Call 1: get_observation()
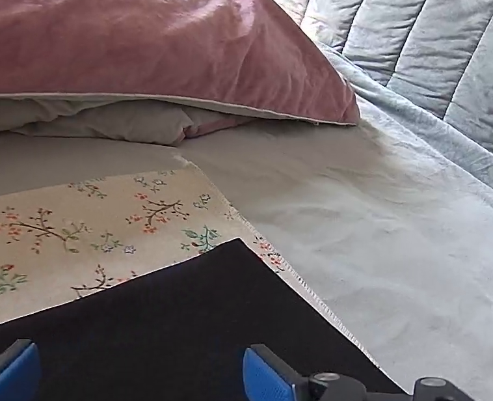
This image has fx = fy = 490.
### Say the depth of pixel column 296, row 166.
Around 0.54 m.

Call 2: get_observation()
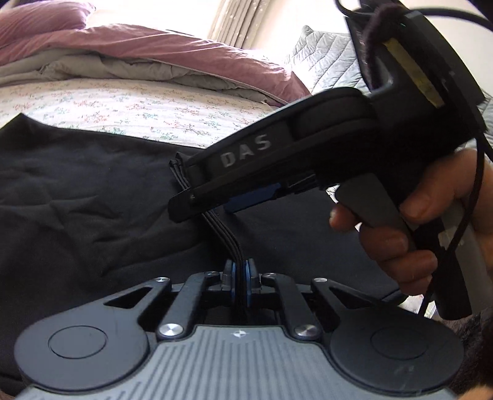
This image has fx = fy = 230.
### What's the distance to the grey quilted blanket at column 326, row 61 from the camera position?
Around 1.19 m.

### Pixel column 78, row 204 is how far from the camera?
Around 0.15 m.

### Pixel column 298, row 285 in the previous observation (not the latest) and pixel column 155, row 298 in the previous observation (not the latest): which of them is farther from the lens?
Pixel column 298, row 285 in the previous observation (not the latest).

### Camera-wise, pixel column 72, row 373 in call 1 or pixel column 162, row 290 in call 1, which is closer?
Pixel column 72, row 373 in call 1.

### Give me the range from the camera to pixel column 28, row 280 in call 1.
Around 0.28 m.

